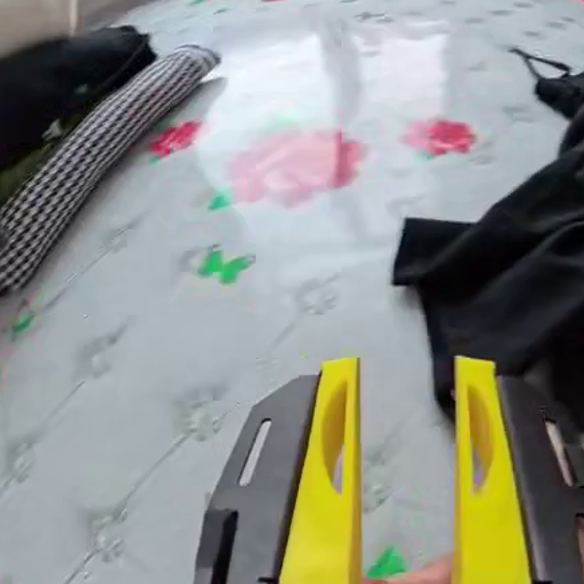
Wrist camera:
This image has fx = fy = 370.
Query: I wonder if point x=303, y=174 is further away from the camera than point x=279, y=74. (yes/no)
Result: no
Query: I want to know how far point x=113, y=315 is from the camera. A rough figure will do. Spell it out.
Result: three hundred forty millimetres
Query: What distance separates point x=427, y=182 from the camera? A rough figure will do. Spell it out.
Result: three hundred forty-nine millimetres
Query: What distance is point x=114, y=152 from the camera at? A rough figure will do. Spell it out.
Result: four hundred sixty-three millimetres
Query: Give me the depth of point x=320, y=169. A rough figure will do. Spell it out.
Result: three hundred eighty-six millimetres
